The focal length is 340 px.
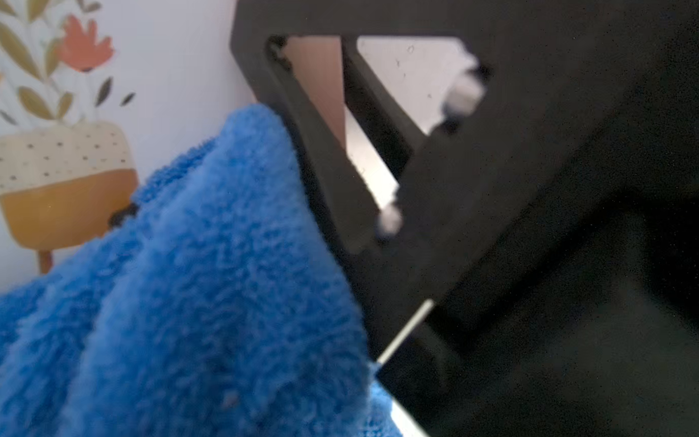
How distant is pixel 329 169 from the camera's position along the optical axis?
2.78 inches

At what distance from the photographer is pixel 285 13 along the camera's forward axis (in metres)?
0.070

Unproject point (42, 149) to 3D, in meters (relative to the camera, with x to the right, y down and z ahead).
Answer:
(-0.078, -0.016, 0.075)

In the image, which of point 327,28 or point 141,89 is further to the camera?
point 141,89

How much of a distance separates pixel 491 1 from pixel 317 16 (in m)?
0.032

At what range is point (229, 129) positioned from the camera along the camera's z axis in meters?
0.069

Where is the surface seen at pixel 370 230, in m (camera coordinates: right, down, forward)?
(0.003, 0.002, 0.068)

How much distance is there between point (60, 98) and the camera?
0.247ft

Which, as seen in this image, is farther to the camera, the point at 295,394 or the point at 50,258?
the point at 50,258

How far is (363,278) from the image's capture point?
0.209ft

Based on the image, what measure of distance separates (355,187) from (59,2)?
0.270ft

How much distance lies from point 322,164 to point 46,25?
0.245 feet

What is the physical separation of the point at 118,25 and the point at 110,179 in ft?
0.124

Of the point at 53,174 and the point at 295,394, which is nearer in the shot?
the point at 295,394

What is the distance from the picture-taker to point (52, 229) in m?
0.080

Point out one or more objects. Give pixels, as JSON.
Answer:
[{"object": "cloth", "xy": [170, 329]}]

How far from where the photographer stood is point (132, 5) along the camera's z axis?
7.9 centimetres

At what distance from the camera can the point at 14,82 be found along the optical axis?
0.229 ft
